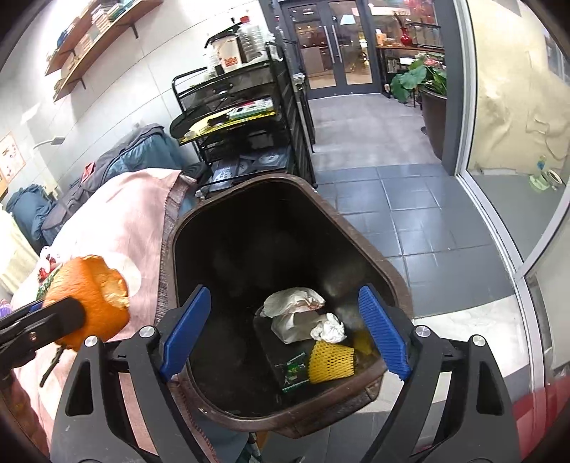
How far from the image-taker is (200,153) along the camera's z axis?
74.2 centimetres

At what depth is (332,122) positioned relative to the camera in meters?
2.502

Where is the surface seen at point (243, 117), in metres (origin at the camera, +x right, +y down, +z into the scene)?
(-0.117, -0.313, 0.543)

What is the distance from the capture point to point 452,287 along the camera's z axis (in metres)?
0.696

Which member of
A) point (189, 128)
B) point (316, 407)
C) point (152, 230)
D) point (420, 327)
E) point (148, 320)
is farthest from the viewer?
point (189, 128)

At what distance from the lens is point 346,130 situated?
224.8 cm

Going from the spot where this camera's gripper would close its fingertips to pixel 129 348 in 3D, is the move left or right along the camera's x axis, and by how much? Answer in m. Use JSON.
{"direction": "left", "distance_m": 0.058}

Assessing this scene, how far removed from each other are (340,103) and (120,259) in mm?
3796

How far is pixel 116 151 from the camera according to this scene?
801 millimetres

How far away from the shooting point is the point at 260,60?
1.636 ft

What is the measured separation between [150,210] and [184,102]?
51.5 cm

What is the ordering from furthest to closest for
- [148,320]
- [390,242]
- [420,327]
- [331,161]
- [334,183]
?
[331,161] → [334,183] → [390,242] → [148,320] → [420,327]

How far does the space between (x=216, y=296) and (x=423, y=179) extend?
4.606 ft

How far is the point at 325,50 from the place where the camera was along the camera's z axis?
292.3cm

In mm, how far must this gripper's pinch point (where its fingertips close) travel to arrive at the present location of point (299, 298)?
297

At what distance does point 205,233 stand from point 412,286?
0.814 metres

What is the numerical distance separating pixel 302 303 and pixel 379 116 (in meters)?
2.818

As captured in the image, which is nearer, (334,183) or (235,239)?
(235,239)

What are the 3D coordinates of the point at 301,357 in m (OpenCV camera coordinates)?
(0.031, 0.259, 0.396)

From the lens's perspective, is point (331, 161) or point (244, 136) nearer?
point (244, 136)

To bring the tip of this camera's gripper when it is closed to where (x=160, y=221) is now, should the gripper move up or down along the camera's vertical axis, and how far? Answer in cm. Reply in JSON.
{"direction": "up", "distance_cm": 5.2}

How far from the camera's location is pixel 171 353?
0.210 ft

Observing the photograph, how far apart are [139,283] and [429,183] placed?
4.882ft

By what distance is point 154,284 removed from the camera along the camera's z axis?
0.769 feet

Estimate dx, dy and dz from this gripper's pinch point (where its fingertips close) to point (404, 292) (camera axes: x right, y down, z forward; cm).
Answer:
(9.6, 1.4, 2.6)

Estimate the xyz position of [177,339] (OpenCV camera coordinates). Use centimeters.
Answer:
(-4.3, 4.4, 7.2)

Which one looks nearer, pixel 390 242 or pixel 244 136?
pixel 244 136
